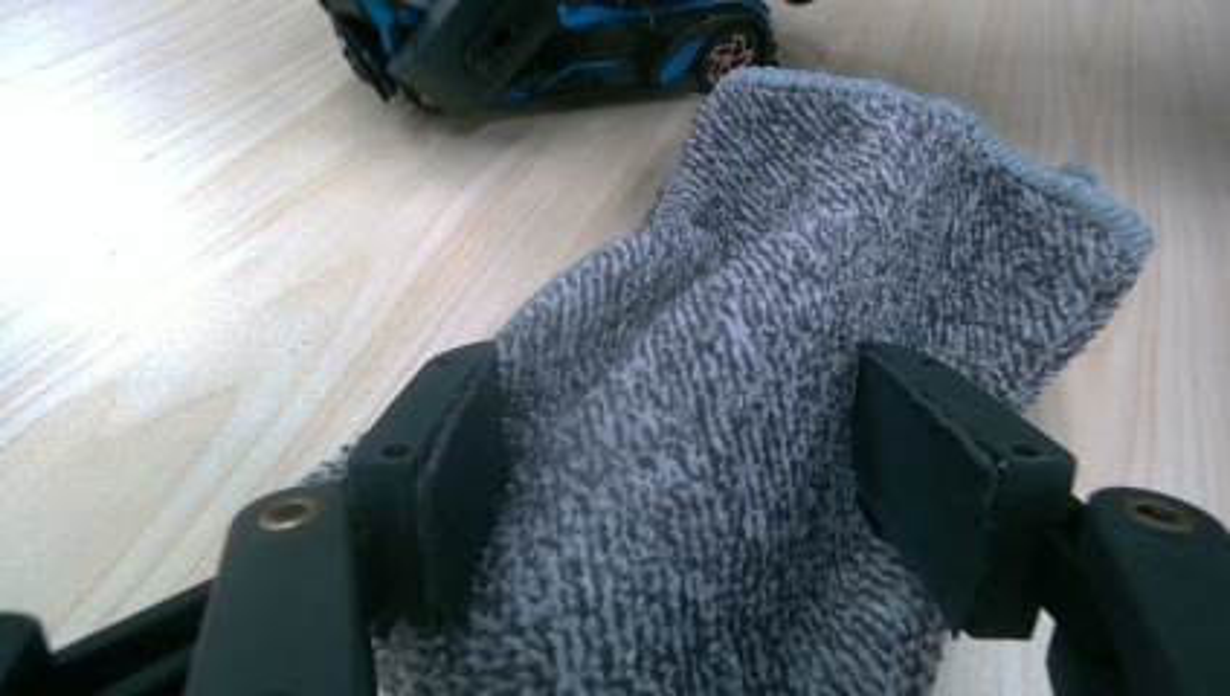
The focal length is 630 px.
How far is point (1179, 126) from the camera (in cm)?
22.0
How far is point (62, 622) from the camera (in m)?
0.098
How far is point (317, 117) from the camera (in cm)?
18.3
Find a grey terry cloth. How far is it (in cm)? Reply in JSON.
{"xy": [688, 572], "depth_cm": 7.8}
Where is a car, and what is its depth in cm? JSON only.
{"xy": [471, 56], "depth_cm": 15.5}
